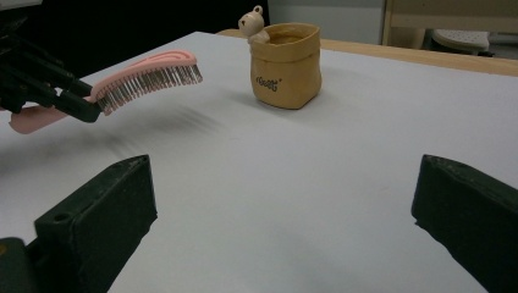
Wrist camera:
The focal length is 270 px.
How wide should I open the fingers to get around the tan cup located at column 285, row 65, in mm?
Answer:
Approximately 76 mm.
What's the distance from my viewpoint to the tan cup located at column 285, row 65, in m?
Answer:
0.273 m.
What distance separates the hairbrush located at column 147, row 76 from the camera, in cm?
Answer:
I'd say 27.4 cm.
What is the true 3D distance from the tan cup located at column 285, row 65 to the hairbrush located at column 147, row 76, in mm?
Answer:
Roughly 143 mm in a straight line.
